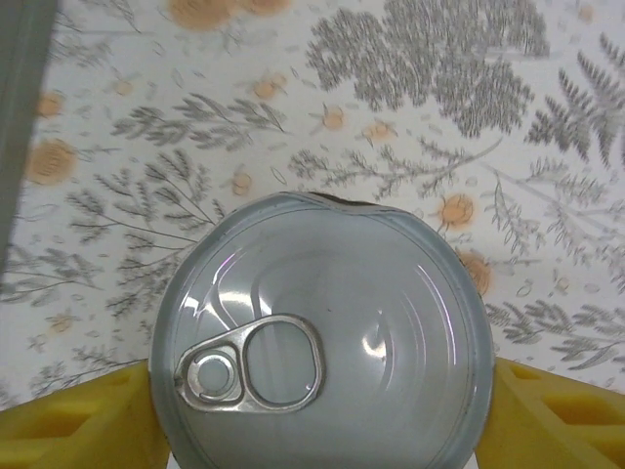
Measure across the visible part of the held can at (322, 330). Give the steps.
Physical size ≈ 7.6 cm
Edges: (153, 330), (489, 330)
Apparent size = 489 − 153 = 336 px
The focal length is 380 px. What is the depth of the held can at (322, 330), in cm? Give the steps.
Distance = focal length × physical size / apparent size = 380 × 7.6 / 336 = 8.6 cm
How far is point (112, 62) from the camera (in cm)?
24.2
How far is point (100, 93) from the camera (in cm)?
23.9
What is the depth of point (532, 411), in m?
0.068
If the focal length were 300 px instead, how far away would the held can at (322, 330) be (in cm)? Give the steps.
Distance = focal length × physical size / apparent size = 300 × 7.6 / 336 = 6.8 cm
